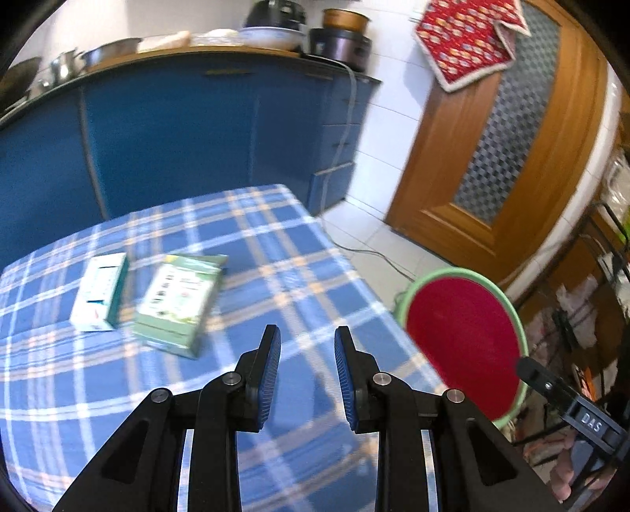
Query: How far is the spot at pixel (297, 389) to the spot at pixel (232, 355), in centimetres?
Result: 5.8 cm
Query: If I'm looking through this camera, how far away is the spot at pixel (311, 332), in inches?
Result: 8.2 in
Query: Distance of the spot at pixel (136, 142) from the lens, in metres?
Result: 0.368 m
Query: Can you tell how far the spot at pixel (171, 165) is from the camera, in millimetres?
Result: 483 mm
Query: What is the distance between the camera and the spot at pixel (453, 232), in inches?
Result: 43.2 in
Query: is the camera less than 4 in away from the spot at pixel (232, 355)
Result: Nope
